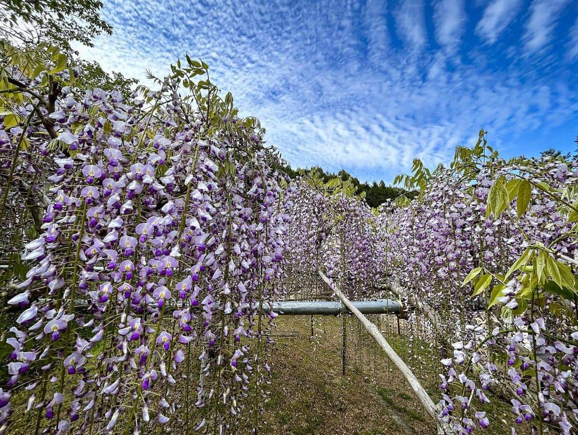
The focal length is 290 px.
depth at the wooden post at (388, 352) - 135.4 centimeters
